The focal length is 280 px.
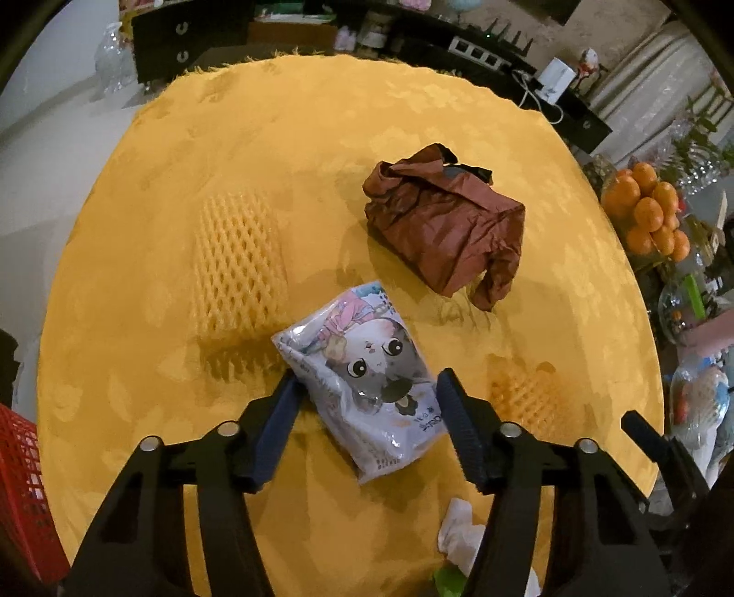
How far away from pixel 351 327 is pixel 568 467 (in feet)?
0.305

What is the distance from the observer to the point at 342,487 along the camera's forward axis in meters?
0.109

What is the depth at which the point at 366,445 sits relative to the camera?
0.321 ft

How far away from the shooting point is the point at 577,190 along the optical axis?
304 mm

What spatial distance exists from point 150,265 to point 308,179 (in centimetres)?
11.1

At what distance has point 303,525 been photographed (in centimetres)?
9.7

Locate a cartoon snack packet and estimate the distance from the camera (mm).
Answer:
[363,381], 105 mm

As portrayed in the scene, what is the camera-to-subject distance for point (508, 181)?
24.2 centimetres

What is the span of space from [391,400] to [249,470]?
2.36 inches

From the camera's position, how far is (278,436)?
83 millimetres

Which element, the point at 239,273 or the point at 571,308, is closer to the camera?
the point at 239,273

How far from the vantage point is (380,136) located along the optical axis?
209mm

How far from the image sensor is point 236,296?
4.52 inches

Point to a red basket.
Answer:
(21, 487)

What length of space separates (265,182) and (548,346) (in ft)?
0.735

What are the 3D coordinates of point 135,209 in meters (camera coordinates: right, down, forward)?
(-0.148, -0.061, 0.128)

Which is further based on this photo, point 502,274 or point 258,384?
point 502,274

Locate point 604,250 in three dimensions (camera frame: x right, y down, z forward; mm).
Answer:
(303, -71, 264)
